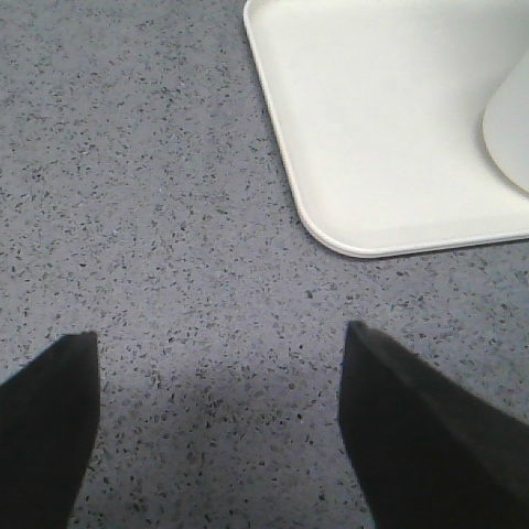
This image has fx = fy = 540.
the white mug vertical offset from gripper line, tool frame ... up: 0.034 meters
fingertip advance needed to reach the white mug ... 0.169 meters
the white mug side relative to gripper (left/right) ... right
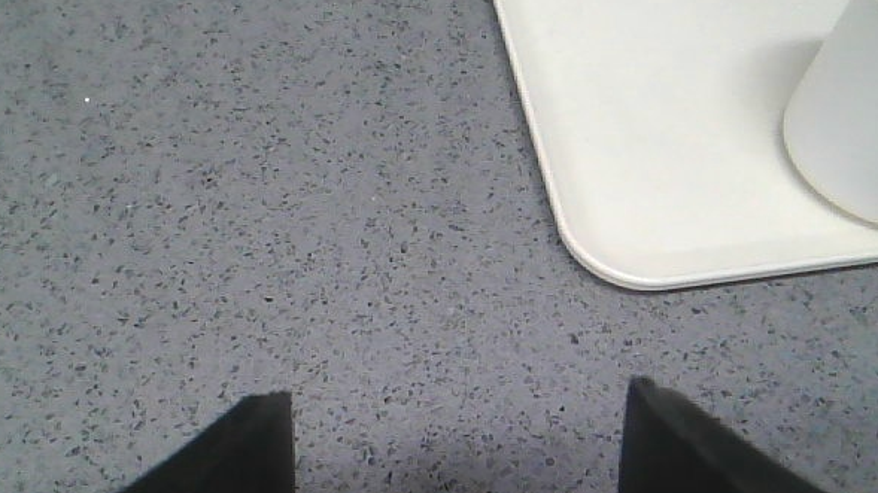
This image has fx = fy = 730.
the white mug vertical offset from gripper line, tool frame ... up: 0.031 meters
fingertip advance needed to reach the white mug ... 0.173 meters
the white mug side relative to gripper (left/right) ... right
